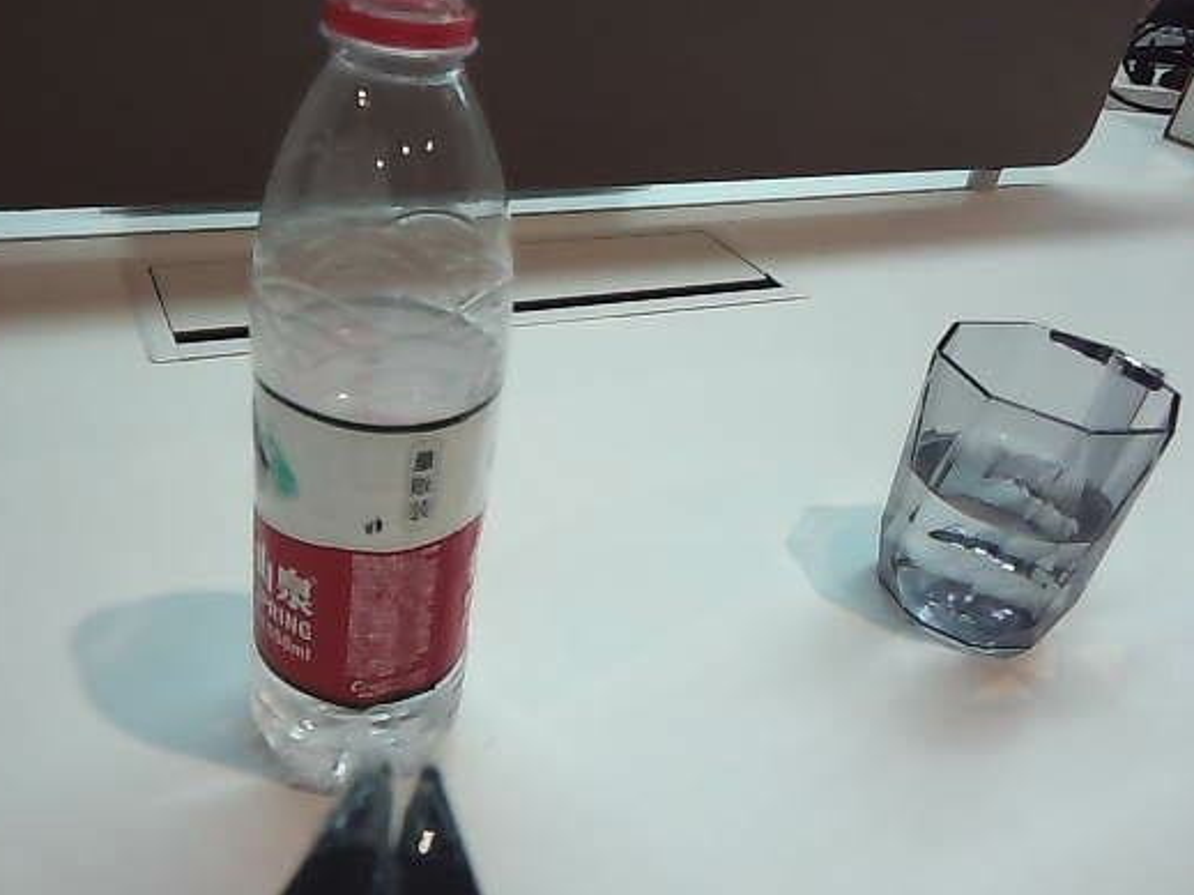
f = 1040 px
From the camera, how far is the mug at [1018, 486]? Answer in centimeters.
35.4 cm.
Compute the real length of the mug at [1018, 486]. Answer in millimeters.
123 mm.
